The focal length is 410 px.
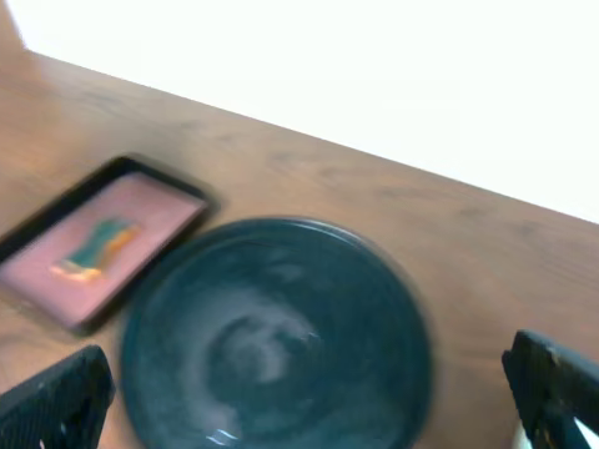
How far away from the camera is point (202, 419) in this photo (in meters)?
0.415

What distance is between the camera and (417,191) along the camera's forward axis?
67.2 centimetres

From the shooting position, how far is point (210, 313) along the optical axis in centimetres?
49.8

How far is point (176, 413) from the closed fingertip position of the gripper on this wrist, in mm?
382

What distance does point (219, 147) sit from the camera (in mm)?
726

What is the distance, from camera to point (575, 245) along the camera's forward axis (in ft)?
1.988

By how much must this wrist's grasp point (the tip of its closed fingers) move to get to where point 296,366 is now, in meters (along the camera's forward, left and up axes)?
(0.363, 0.003, -0.126)

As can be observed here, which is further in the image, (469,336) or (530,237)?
(530,237)

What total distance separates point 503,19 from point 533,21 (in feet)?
0.117

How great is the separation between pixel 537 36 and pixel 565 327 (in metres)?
0.376

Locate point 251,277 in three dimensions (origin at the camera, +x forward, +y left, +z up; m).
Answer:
(0.537, 0.063, -0.070)

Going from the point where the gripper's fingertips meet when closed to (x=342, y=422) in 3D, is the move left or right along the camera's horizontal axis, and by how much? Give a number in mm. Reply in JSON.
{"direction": "right", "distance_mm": 46}

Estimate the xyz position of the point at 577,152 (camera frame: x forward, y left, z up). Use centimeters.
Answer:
(58.9, -40.6, 10.5)

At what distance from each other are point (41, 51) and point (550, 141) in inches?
42.74

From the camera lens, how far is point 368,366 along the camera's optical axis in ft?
1.512

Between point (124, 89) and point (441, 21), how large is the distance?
0.636 metres

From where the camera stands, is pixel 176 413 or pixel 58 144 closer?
pixel 176 413

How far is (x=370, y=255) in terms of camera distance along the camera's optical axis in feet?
1.816

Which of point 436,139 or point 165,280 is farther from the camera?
point 436,139

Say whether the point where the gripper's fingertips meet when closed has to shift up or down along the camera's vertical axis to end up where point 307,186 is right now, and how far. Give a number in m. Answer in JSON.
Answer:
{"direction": "up", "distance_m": 0.097}

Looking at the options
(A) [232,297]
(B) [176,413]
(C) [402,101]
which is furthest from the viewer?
(C) [402,101]

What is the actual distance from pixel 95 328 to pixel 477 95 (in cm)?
60.7

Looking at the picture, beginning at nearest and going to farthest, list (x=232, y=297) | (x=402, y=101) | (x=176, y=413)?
1. (x=176, y=413)
2. (x=232, y=297)
3. (x=402, y=101)

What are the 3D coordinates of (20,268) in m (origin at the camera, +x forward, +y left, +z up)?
(0.526, 0.366, -0.058)

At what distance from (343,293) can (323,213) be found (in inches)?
5.86

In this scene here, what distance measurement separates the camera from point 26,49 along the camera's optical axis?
37.75 inches

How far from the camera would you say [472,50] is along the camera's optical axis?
1.852 ft
